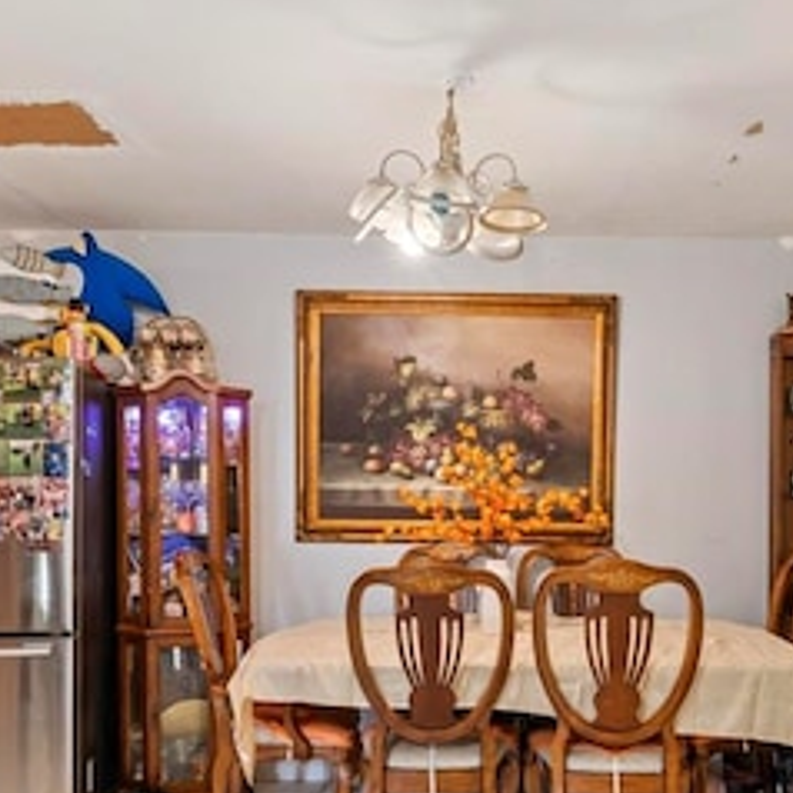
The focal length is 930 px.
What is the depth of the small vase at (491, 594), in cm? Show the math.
Edges: (487, 554), (493, 634)
Real span ≈ 29.0 cm
Span in the image = √((493 − 487)² + (634 − 554)²) = 80 px
Depth = focal length × real span / span in the image = 930 × 29.0 / 80 = 337.1 cm
